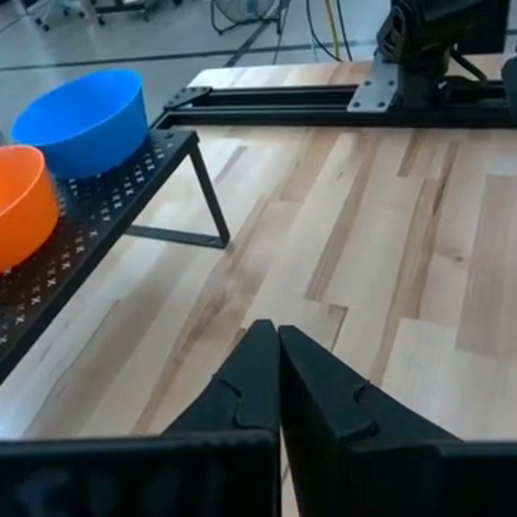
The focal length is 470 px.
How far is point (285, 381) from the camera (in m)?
0.086
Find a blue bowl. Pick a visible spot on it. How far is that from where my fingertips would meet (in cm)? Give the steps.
Where the fingertips would meet: pixel (283, 343), depth ≈ 11.0 cm
Blue bowl: pixel (89, 148), depth ≈ 36.5 cm
Forward = object depth - fingertip depth = 36.5 - 11.0 = 25.5 cm
Right of the fingertips ≈ -12.9 cm
Down from the fingertips ≈ -10.8 cm
Straight-line distance = sqrt(forward^2 + right^2 + down^2) = sqrt(25.5^2 + (-12.9)^2 + (-10.8)^2) = 30.5 cm
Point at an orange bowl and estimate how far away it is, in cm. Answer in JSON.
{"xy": [7, 227], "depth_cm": 30.8}
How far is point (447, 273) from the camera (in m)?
0.401
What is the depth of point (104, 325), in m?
0.464
